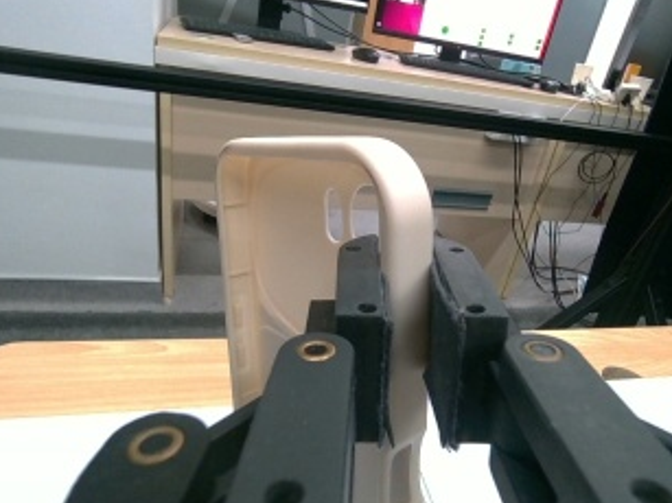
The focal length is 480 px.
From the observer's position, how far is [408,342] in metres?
0.09

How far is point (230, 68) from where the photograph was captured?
46.53 inches

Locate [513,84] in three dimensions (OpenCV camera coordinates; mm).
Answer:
(574, -542, 1504)

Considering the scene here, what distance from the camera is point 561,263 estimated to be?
177.3 cm

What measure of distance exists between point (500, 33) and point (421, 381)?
1.79 meters

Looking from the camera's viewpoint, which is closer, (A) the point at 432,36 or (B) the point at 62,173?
(B) the point at 62,173

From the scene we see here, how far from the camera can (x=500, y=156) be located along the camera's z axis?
1474mm

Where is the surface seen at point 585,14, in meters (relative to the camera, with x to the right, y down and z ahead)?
(2.054, -1.954, 3.783)

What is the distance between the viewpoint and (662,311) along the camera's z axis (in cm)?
140.1

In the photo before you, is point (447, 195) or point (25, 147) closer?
point (25, 147)

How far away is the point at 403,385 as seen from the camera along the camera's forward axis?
9.5cm

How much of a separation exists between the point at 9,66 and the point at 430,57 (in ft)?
4.16

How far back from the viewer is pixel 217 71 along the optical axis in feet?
3.87

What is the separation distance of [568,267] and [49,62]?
5.662ft

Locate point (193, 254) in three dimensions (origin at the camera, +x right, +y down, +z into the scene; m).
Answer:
(-0.488, 0.011, 1.658)

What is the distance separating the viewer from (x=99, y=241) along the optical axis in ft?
4.31

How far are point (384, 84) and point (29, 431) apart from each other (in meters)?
1.18

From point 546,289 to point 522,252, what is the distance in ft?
0.75

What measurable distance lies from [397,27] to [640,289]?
3.729ft

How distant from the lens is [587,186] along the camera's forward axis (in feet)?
5.29

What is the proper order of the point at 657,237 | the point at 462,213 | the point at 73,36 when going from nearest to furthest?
the point at 73,36 < the point at 657,237 < the point at 462,213

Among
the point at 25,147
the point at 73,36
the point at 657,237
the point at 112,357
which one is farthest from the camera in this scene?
the point at 657,237

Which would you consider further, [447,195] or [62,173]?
[447,195]
